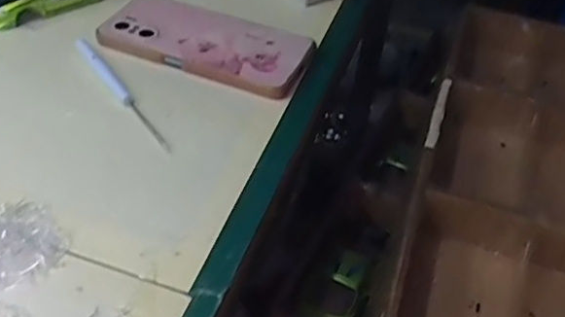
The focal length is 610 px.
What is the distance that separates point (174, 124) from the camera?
0.41 metres

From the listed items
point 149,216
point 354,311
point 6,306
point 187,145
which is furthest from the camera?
point 354,311

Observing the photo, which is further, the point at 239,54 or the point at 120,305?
the point at 239,54

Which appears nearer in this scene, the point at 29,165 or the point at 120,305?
the point at 120,305

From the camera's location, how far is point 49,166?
0.38 metres

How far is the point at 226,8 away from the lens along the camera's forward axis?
0.62m

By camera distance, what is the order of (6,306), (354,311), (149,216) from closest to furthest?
(6,306) < (149,216) < (354,311)

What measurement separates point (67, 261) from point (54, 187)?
0.187 feet

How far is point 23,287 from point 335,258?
0.23 m

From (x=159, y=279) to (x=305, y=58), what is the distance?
0.22 metres

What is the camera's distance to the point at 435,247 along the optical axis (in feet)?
1.49

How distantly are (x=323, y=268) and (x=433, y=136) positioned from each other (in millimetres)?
137

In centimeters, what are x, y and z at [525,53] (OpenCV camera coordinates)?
(23.5, -10.1, 59.4)

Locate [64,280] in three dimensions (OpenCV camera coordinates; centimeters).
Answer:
(-11.6, 6.5, 32.5)

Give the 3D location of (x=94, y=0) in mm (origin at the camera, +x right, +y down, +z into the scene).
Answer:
(-158, -133, 514)

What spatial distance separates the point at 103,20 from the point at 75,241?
0.706 ft

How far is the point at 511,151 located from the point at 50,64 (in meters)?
0.38

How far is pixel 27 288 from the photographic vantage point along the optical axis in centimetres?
31.8

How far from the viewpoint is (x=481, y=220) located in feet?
1.46

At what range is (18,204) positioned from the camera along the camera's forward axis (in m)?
0.36

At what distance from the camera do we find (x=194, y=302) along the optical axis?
1.044 ft

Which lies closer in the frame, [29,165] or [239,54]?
[29,165]

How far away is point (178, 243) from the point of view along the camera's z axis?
0.35 meters
